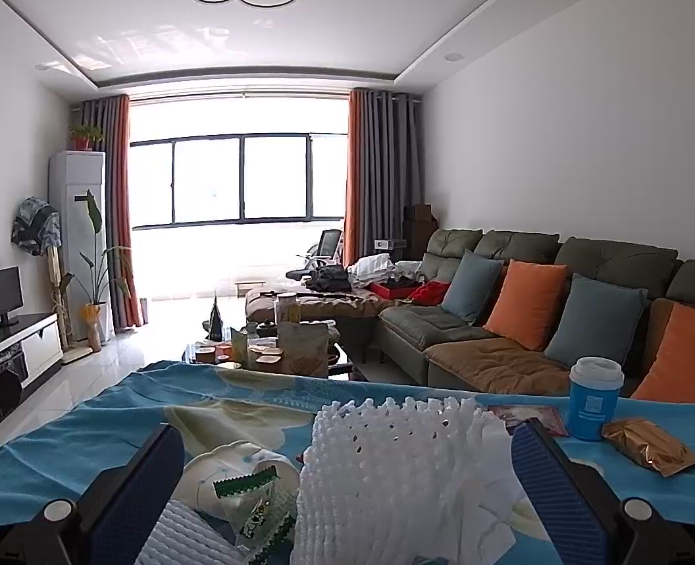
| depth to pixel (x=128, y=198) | 3435mm |
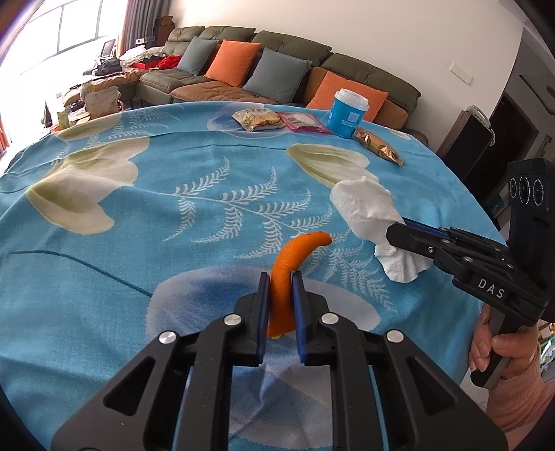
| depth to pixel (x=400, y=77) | 1097mm |
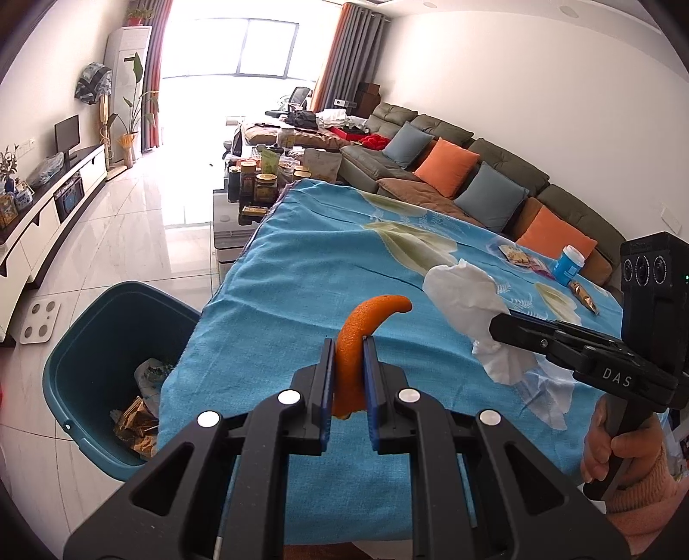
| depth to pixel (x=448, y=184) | 1794mm |
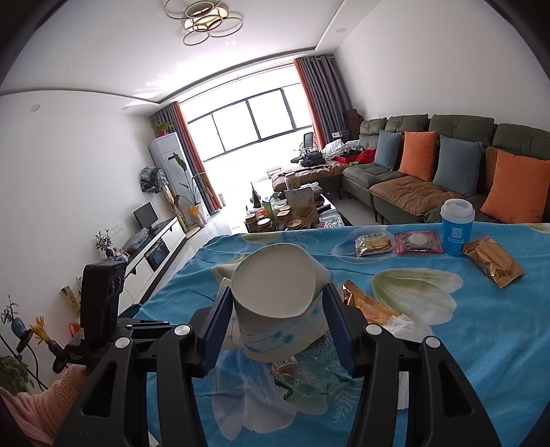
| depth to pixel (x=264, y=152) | 4830mm |
